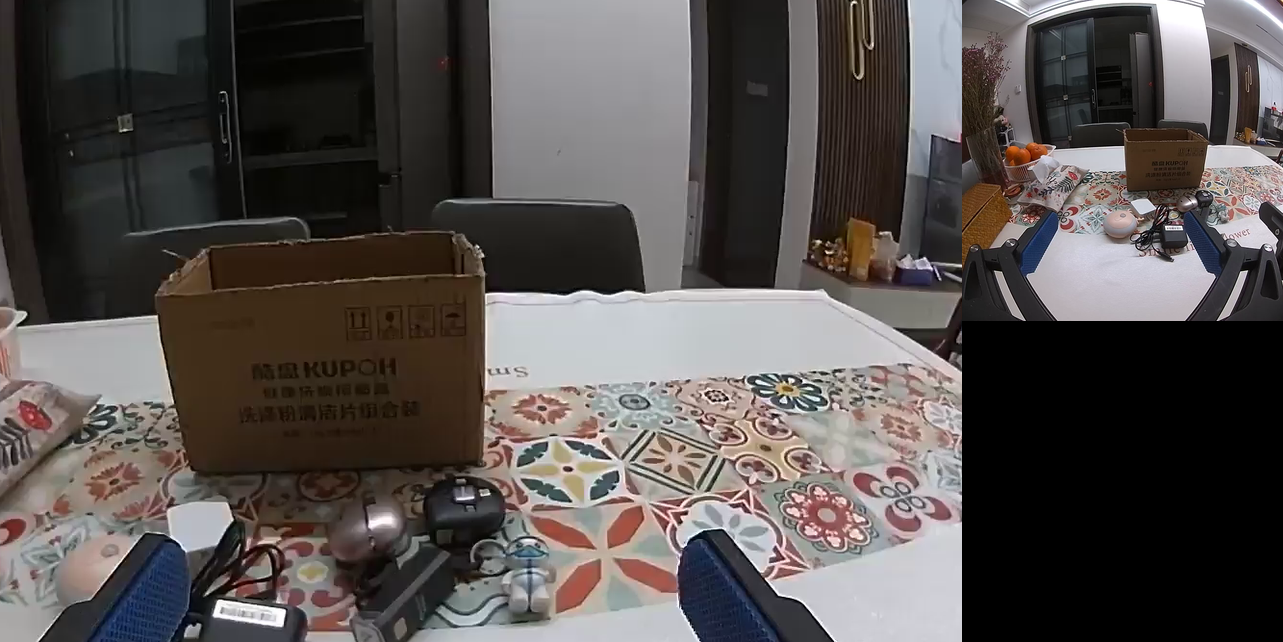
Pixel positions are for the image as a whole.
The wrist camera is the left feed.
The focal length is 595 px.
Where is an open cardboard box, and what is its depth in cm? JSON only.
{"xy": [325, 366], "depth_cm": 39.8}
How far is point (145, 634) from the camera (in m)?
0.09
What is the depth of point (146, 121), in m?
1.53
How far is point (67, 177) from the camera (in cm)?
156.9
